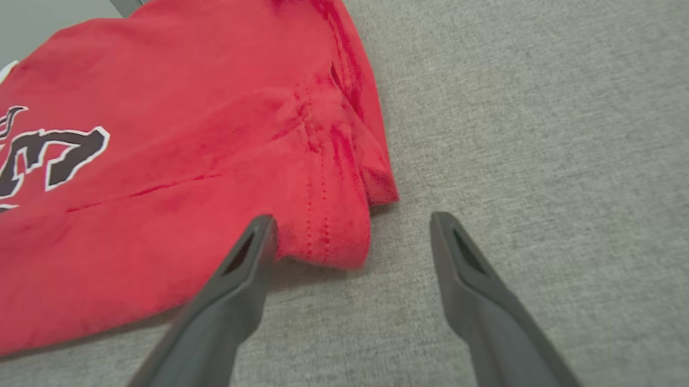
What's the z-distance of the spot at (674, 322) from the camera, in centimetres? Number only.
10

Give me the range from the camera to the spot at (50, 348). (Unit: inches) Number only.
6

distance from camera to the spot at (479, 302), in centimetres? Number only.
8

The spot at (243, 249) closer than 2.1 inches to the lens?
no

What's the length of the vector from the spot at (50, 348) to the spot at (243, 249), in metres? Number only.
0.11

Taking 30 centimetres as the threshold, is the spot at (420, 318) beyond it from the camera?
no

